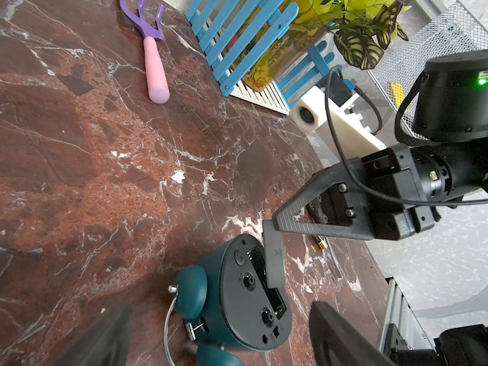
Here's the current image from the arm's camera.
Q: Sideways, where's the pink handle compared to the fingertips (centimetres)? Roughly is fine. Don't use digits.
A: Left: eight centimetres.
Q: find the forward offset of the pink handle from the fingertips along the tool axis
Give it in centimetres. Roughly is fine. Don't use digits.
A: Twenty-four centimetres.
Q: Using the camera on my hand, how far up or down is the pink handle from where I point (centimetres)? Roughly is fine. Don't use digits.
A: Up: eight centimetres.
